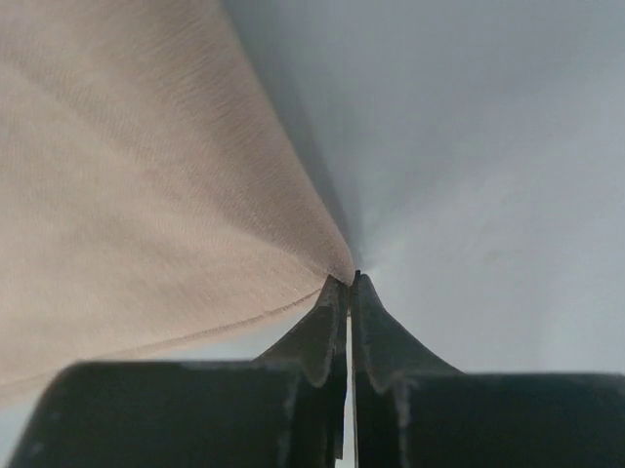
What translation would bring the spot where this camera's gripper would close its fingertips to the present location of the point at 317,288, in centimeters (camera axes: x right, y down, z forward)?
(-1.1, 0.4, 1.6)

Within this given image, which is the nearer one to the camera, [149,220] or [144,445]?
[144,445]

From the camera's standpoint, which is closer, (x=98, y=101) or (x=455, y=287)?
(x=98, y=101)

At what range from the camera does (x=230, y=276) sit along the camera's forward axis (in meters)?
0.162

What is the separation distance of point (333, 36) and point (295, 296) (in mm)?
99

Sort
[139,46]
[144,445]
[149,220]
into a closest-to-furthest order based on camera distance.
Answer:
[144,445], [139,46], [149,220]

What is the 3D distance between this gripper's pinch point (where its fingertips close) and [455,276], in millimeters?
46

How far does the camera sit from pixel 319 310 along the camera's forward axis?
0.349ft

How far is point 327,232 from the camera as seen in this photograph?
0.146 meters

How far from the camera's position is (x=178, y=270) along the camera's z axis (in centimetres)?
16.0

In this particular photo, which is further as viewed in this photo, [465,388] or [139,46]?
[139,46]

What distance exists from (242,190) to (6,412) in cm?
20.4

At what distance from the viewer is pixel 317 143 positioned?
0.125m

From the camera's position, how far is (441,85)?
11.2 cm

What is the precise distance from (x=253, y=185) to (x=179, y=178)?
0.022 metres

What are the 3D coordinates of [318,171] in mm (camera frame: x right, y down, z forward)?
(2, -20, 132)

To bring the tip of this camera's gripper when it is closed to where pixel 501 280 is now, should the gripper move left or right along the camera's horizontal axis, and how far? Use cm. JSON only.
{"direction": "right", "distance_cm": 6.3}

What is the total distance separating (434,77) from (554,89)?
0.035 meters

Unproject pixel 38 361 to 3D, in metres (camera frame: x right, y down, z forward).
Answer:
(-0.123, 0.058, 0.201)

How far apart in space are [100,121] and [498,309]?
0.164 metres

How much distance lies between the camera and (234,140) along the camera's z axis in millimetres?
124

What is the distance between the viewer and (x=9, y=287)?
0.168 m

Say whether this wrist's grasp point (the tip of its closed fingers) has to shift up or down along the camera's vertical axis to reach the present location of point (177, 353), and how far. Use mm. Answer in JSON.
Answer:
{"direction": "down", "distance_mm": 37}

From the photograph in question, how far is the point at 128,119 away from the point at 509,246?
13.3 cm

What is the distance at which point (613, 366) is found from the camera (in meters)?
0.210

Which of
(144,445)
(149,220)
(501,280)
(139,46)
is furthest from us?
(501,280)

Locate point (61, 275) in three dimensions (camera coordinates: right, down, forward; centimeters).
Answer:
(-9.2, 1.5, 16.3)
